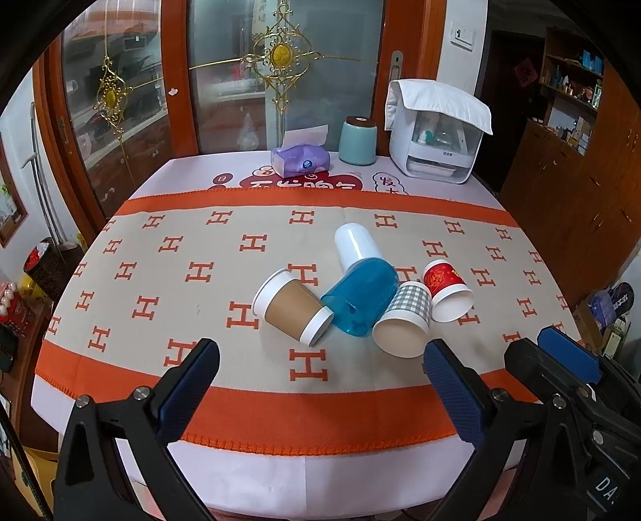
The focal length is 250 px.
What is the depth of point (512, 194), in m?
1.642
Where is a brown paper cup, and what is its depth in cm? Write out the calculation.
Pixel: (283, 301)
Edges: (276, 327), (309, 289)
Apparent span = √((309 - 276)² + (327 - 289)²) = 50 px
Real span ≈ 6.1 cm
Depth = focal length × real span / apparent span = 250 × 6.1 / 50 = 30.5 cm
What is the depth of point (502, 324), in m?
0.338
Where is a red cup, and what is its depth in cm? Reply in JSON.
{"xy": [439, 273], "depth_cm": 33.6}
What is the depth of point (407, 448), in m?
0.223
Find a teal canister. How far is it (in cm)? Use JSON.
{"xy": [357, 147], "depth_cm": 64.0}
